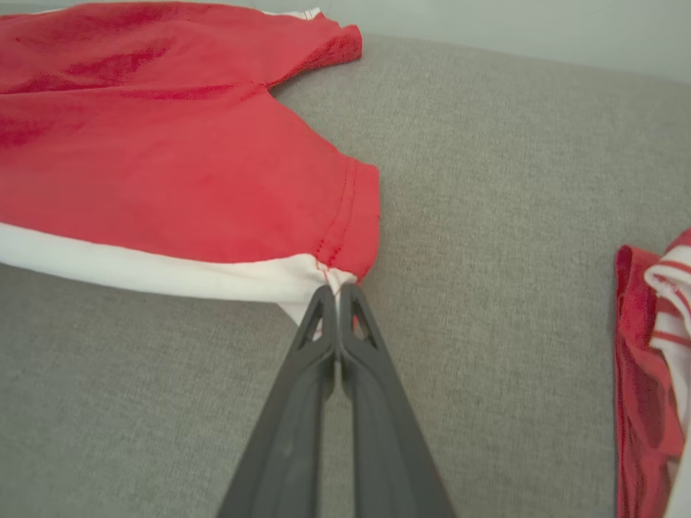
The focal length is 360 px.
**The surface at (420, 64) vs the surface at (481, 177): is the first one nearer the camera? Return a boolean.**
false

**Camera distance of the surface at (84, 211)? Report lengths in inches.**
8

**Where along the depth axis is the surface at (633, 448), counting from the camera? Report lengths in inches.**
6

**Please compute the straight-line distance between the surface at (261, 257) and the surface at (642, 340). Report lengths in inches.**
8

